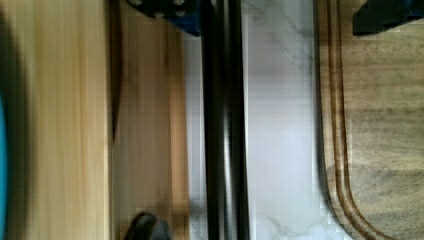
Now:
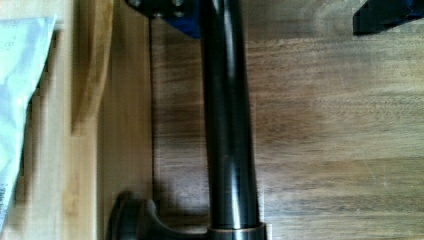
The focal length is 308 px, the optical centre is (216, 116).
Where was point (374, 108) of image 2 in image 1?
out of view
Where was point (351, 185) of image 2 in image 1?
out of view
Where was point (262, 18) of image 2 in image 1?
out of view
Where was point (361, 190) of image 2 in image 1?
out of view
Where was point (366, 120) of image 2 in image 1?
out of view
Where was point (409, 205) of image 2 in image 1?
out of view
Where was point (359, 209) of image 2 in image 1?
out of view
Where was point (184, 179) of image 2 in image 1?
out of view
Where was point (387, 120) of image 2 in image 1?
out of view
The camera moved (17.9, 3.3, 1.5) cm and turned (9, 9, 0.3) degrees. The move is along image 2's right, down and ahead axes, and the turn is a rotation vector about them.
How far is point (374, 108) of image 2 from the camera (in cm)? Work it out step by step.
In image 1: out of view, so can't triangulate
Depth by eye ≈ 21.0 cm
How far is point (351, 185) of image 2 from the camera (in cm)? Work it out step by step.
In image 1: out of view, so can't triangulate
Depth by eye ≈ 20.1 cm
